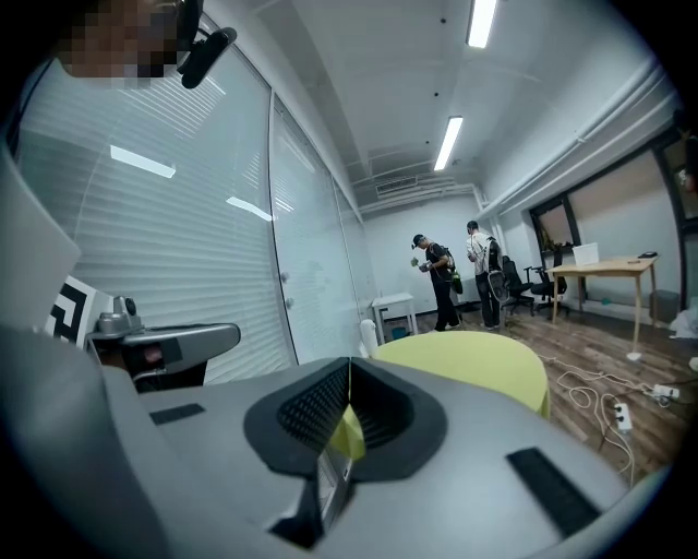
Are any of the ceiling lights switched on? Yes, they are lit.
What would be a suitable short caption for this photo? Gripper's view of an office room
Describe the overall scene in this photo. A wide-angle view from a grey gripper shows a room with glass partitions on the left and windows on the right. Two people stand toward the back, near some furniture. White cables lie on the wood-look floor.
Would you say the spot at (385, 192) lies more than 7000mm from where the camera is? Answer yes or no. no
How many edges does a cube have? A cube has twelve edges.
